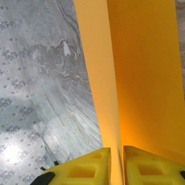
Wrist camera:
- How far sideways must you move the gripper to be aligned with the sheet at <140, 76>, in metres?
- right by 0.012 metres
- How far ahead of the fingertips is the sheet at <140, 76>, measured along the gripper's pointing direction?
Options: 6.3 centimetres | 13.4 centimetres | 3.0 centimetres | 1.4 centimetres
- 1.4 centimetres
